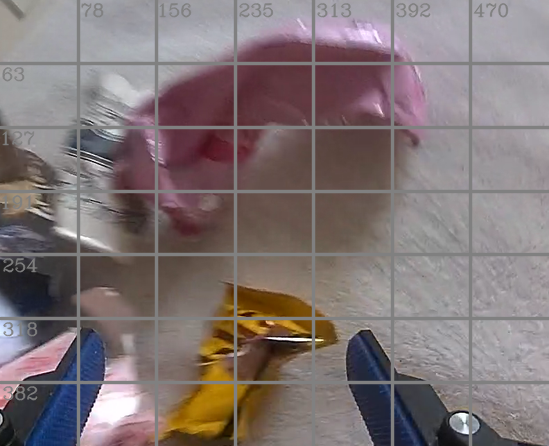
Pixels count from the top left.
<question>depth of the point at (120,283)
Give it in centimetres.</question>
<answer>About 20 centimeters from the camera.</answer>
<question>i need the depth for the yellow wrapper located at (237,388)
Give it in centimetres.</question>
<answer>About 15 centimeters from the camera.</answer>
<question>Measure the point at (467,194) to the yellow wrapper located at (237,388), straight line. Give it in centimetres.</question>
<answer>It's about 13 centimeters.</answer>
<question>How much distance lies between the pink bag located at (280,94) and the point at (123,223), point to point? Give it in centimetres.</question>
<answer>Roughly 9 centimeters.</answer>
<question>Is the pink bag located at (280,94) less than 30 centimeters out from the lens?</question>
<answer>yep</answer>
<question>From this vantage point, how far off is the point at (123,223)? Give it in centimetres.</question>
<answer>The point at (123,223) sits about 18 centimeters away.</answer>
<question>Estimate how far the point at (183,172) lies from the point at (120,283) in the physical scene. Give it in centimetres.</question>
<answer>approx 7 centimeters</answer>
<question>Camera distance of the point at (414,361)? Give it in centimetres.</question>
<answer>It's about 16 centimeters away.</answer>
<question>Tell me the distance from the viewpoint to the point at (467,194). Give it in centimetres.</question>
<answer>The depth is 18 centimeters.</answer>
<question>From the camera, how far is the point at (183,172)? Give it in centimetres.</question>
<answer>Close to 18 centimeters.</answer>
